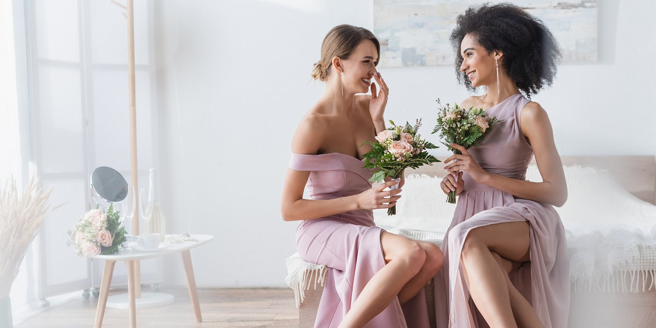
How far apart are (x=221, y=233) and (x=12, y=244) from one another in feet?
4.28

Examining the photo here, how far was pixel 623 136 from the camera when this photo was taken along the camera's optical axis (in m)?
3.12

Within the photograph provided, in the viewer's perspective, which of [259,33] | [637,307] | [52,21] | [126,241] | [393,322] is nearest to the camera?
[393,322]

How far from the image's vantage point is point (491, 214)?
174 centimetres

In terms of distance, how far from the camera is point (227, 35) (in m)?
3.31

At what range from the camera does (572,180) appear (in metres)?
2.98

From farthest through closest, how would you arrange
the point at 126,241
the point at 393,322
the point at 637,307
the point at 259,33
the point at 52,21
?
1. the point at 259,33
2. the point at 52,21
3. the point at 126,241
4. the point at 637,307
5. the point at 393,322

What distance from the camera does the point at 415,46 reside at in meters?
3.29

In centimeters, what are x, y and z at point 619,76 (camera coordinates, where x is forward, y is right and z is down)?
(311, 165, -50)

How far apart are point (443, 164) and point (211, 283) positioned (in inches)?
61.1

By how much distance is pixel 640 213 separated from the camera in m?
2.83

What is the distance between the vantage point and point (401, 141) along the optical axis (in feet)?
5.79

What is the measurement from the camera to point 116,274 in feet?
9.01

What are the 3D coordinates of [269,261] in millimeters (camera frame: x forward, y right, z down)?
(3348, -355, 596)

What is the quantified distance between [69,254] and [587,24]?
3.12 metres

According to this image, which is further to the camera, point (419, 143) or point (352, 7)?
point (352, 7)

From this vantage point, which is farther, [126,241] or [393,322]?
[126,241]

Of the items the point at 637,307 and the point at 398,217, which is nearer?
the point at 637,307

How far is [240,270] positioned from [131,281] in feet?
3.19

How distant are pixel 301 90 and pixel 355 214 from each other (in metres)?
1.57

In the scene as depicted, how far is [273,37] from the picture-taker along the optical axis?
131 inches

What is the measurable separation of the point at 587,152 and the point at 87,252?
2.68 m

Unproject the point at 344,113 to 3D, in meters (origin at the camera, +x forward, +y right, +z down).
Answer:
(2.02, 0.06, -0.18)
